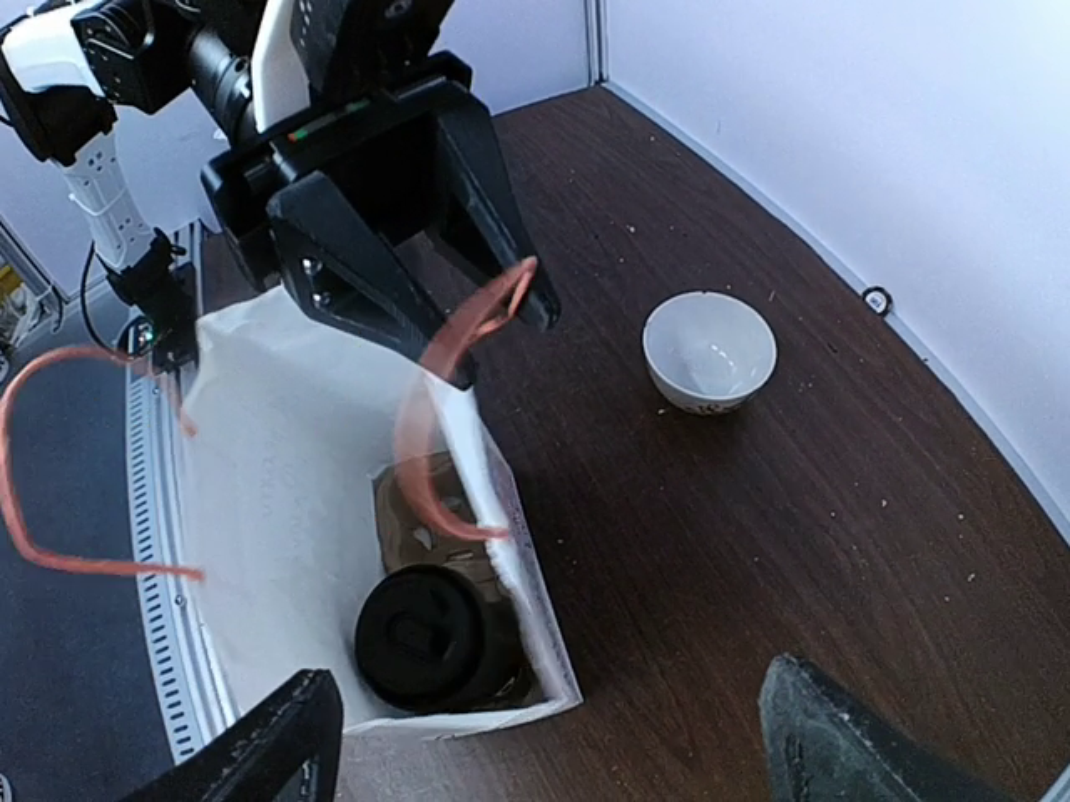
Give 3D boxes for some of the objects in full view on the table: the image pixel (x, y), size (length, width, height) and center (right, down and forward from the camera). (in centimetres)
- white bowl: [708, 353], [12.0, 11.4, 6.4], [15.5, -3.1, 49.3] cm

